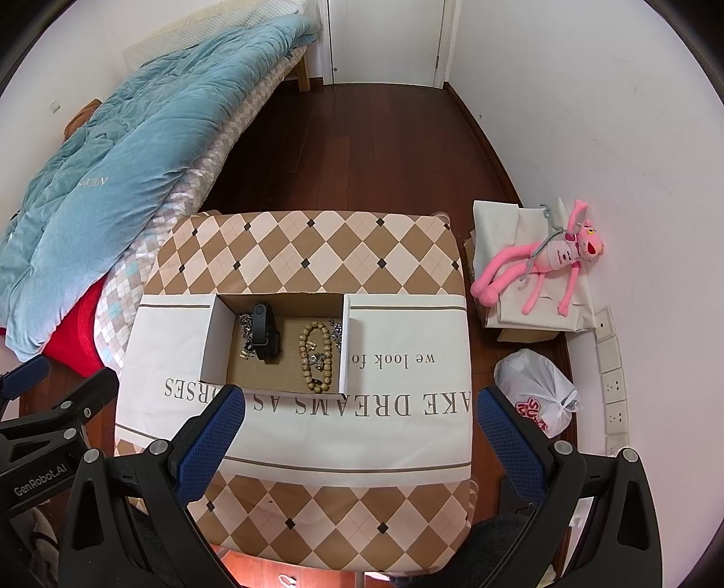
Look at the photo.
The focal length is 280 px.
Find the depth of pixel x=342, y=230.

45.9 centimeters

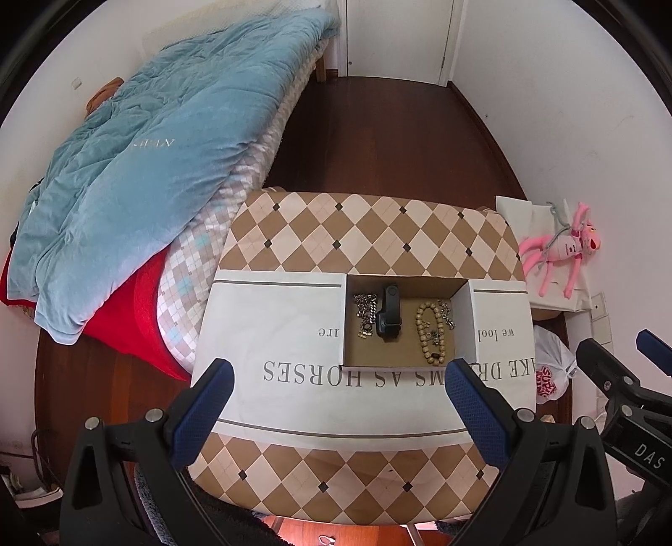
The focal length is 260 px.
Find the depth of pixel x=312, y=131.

126.1 centimeters

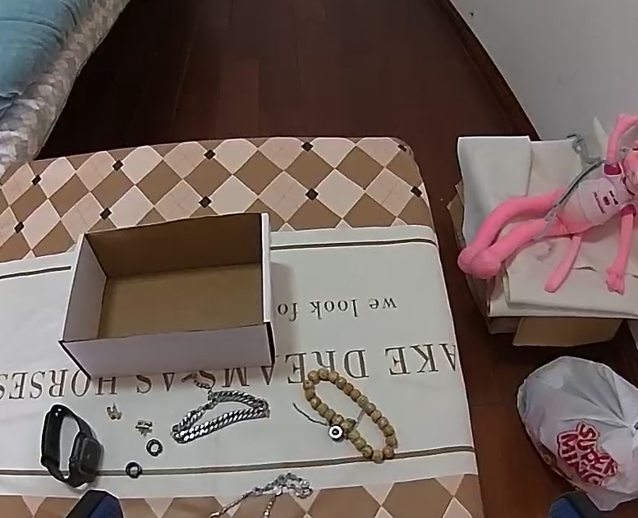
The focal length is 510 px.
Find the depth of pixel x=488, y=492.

76.8 centimeters

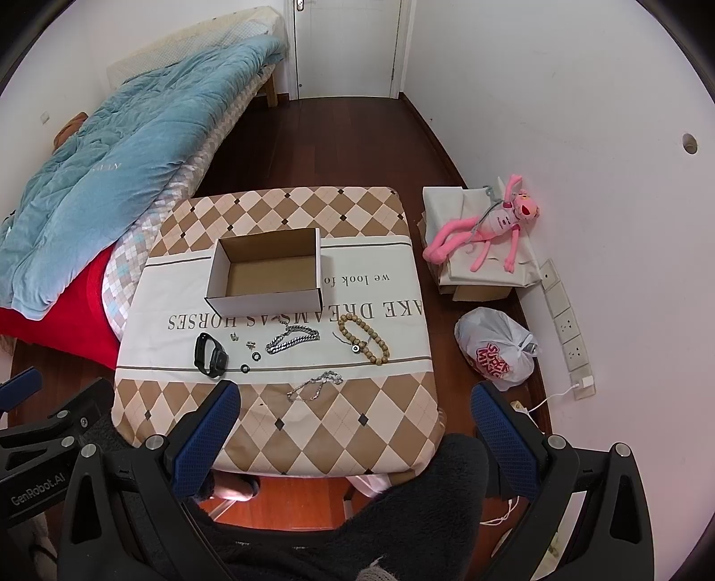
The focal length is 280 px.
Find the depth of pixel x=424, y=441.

35.6 centimeters

